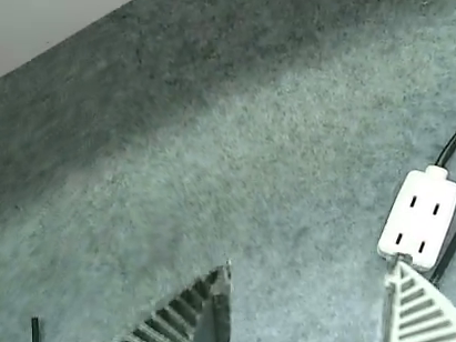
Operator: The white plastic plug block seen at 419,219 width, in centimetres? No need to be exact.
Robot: about 3 centimetres
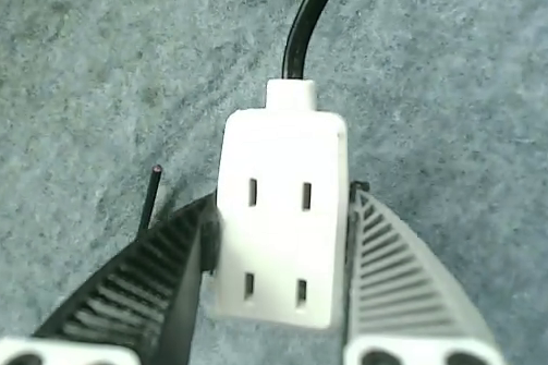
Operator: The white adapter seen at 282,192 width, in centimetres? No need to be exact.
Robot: about 3 centimetres
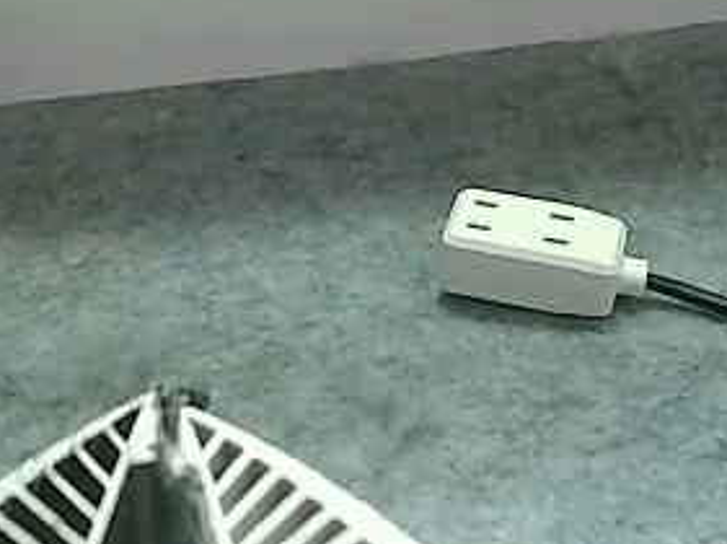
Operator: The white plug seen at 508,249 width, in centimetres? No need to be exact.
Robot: about 3 centimetres
